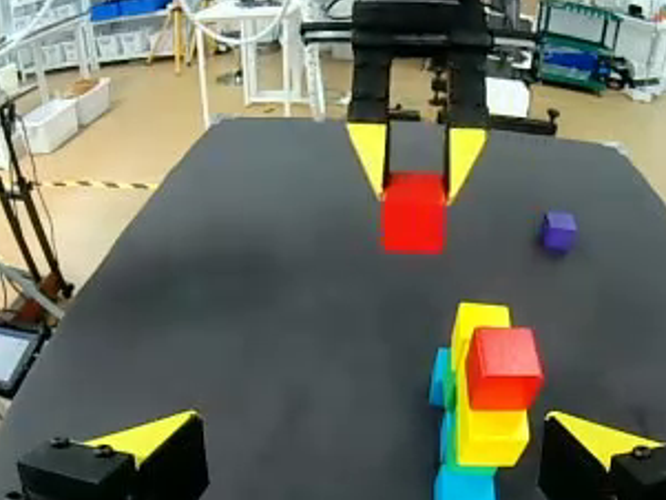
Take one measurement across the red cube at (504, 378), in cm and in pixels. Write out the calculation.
Real size ≈ 3.9 cm
Endpoints: (504, 328), (504, 410)
Size in the image = 410 - 328 = 82 px
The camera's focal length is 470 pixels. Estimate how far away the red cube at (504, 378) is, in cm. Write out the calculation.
Depth = focal length * real size / size in the image = 470 * 3.9 / 82 = 22.4 cm
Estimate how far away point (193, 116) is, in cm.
269.1
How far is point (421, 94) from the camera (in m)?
3.202
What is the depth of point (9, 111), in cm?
111.4
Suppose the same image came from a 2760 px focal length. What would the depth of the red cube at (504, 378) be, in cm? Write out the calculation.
Depth = focal length * real size / size in the image = 2760 * 3.9 / 82 = 131.3 cm
